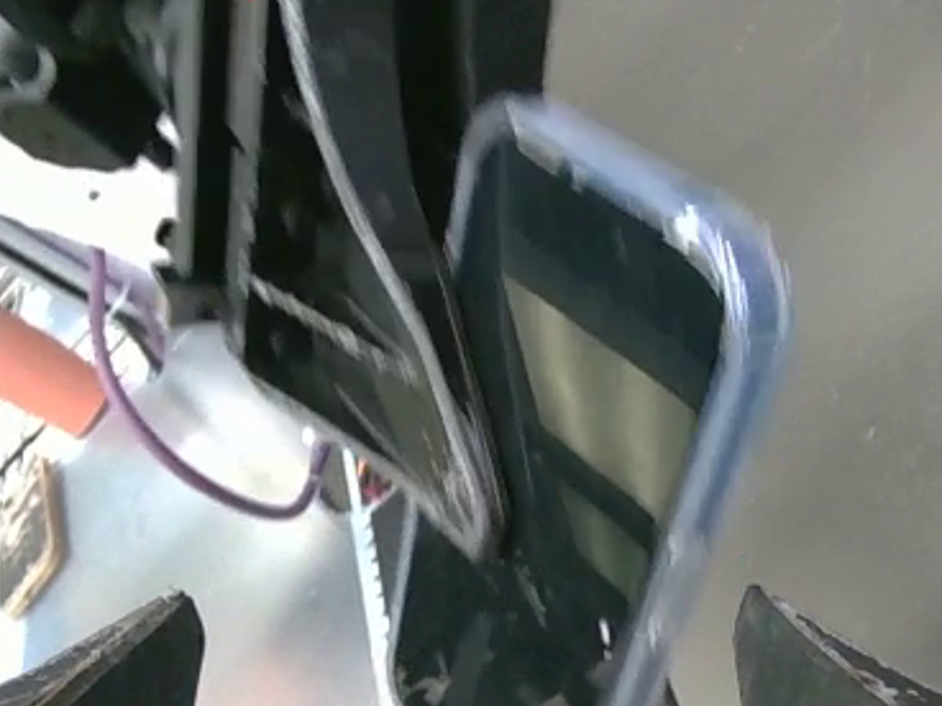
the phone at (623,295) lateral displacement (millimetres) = 23 right
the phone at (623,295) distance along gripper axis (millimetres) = 37
